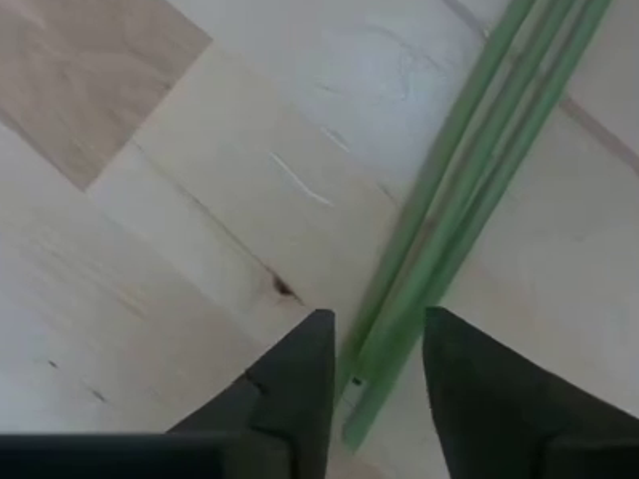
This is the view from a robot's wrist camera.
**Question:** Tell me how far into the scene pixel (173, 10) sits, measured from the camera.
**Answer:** approx. 0.120 meters

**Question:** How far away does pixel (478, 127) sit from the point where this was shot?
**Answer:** approx. 0.120 meters

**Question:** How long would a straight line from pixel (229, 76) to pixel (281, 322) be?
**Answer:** approx. 0.058 meters

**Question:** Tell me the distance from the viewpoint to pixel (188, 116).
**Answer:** approx. 0.120 meters

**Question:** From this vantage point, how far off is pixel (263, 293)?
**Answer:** approx. 0.120 meters

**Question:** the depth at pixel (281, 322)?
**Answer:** approx. 0.120 meters

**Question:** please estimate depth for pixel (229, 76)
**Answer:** approx. 0.120 meters

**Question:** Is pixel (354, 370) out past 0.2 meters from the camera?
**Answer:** no

